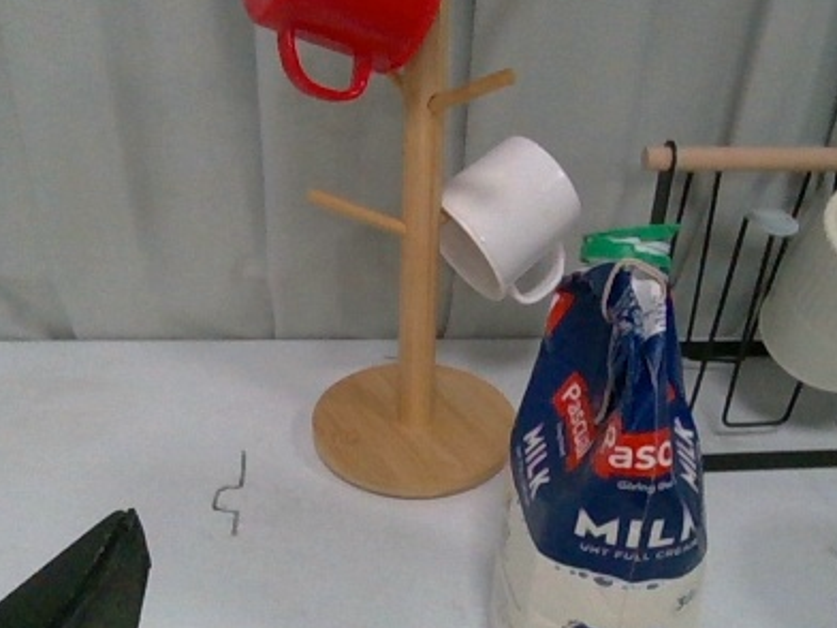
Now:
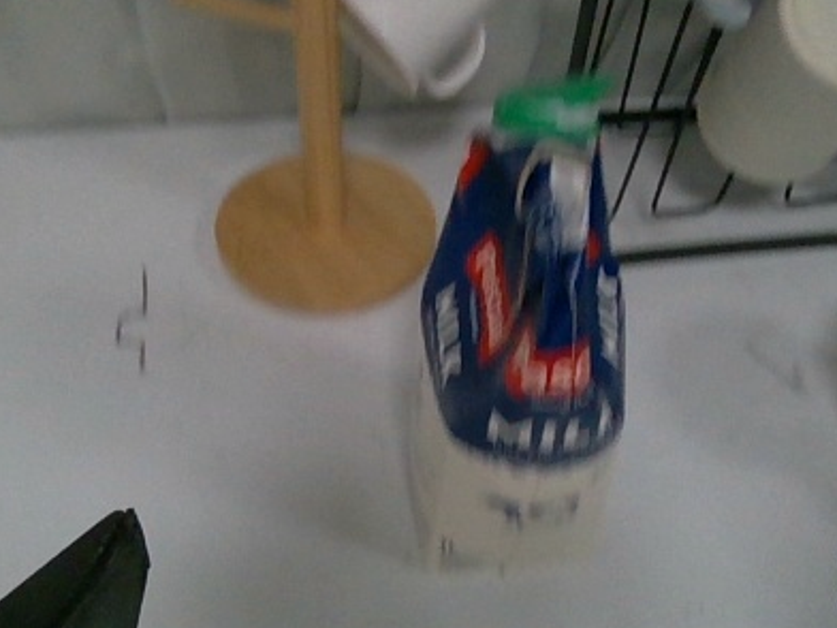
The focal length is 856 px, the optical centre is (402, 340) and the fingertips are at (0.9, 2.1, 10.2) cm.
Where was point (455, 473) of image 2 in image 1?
[541, 593]
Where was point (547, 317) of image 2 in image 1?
[632, 395]
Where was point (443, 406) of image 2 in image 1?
[530, 521]
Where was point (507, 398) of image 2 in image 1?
[594, 486]
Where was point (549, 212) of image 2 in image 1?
[630, 312]
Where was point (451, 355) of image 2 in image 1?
[540, 475]
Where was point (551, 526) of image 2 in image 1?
out of view
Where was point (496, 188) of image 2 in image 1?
[581, 321]
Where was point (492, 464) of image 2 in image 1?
[578, 576]
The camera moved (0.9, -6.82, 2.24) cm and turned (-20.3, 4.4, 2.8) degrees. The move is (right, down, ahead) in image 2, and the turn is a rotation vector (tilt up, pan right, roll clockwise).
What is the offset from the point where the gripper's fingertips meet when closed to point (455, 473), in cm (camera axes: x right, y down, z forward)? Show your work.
Same point in image 1: (541, 593)
Lens distortion: small
Corrected for the turn = (541, 593) rotated by (20.3, -4.4, -2.8) degrees = (474, 277)
Shift in y = 277 − 473 = -196 px
Pixels from centre = 277 − 340 = -63 px
Depth = (focal length × move down − pixels from centre × move ahead) / shift = (856 × (-6.82) − (-63) × 2.24) / (-196) = (-5837.92 − (-141.12)) / (-196) = -5696.8 / (-196) = 29.1 cm
Right of the camera = (x − centre x) × depth / focal length = (455 − 402) × 29.1 / 856 = 1.8 cm
Down from the camera = (y − centre y) × depth / focal length = (473 − 340) × 29.1 / 856 = 4.5 cm
Offset = (right, down, depth) − fingertips = (1.8, 4.5, 29.1) − (0.9, 2.1, 10.2) = (0.9, 2.4, 18.9) cm
If I closed now, would that point be between the fingertips? no
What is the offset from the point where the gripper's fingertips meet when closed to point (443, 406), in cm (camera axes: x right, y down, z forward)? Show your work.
Same point in image 1: (530, 521)
Lens distortion: small
Corrected for the turn = (530, 521) rotated by (20.3, -4.4, -2.8) degrees = (463, 209)
Shift in y = 209 − 406 = -197 px
Pixels from centre = 209 − 340 = -131 px
Depth = (focal length × move down − pixels from centre × move ahead) / shift = (856 × (-6.82) − (-131) × 2.24) / (-197) = (-5837.92 − (-293.44)) / (-197) = -5544.48 / (-197) = 28.1 cm
Right of the camera = (x − centre x) × depth / focal length = (443 − 402) × 28.1 / 856 = 1.3 cm
Down from the camera = (y − centre y) × depth / focal length = (406 − 340) × 28.1 / 856 = 2.2 cm
Offset = (right, down, depth) − fingertips = (1.3, 2.2, 28.1) − (0.9, 2.1, 10.2) = (0.4, 0.1, 17.9) cm
If I closed now, would that point be between the fingertips? no
